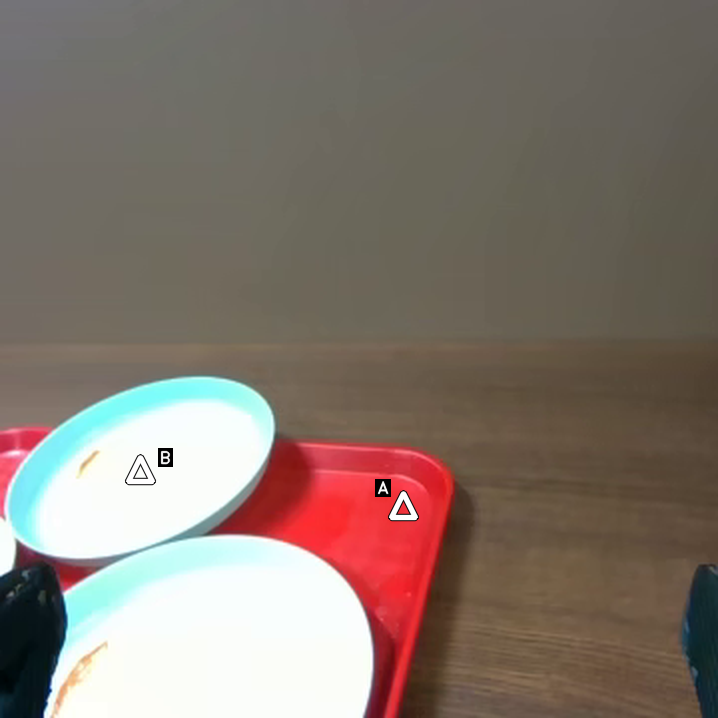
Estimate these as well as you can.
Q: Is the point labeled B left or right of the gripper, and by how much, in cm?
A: 16.8 cm to the left
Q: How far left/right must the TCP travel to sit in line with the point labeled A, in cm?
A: 1.7 cm to the right
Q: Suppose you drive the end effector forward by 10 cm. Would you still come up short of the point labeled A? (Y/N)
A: Y
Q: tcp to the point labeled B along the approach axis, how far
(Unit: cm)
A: ~31.3 cm
